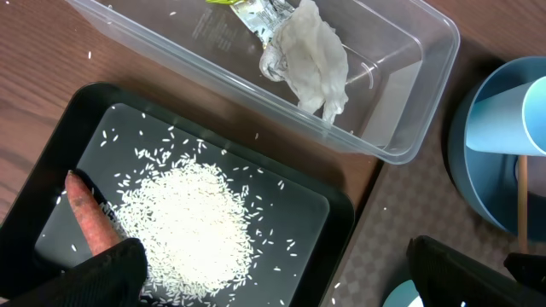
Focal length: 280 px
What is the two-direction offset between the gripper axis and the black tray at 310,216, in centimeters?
Shift 3.8 cm to the right and 11.9 cm down.
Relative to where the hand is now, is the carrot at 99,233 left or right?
Left.
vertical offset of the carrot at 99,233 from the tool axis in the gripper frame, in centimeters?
The gripper's vertical error to the carrot at 99,233, expressed in its own frame, is 9.7 cm down.
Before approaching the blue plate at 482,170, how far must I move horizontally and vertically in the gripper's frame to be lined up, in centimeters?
To center the blue plate at 482,170 on the tool axis, the gripper moves 25.3 cm to the right and 9.2 cm down.
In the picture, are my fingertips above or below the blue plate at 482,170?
The fingertips appear below the blue plate at 482,170 in the picture.
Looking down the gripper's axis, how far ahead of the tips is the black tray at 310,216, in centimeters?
About 16.7 cm along the axis.
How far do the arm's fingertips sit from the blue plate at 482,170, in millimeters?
Close to 349 mm.
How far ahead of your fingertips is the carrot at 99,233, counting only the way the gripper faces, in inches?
Looks like 4.5 in.
